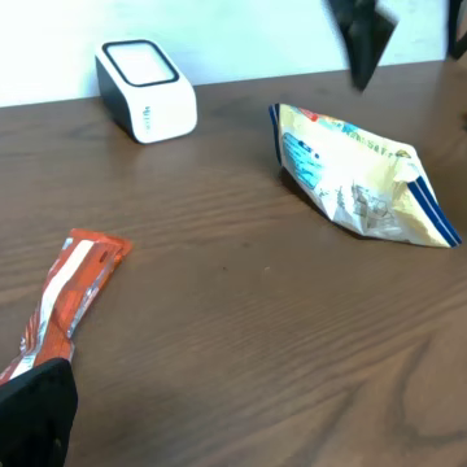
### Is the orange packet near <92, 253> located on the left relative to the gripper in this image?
yes

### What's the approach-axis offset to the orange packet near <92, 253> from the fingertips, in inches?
9.5 inches

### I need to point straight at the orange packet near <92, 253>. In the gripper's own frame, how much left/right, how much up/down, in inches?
6.0 inches left, 3.9 inches down

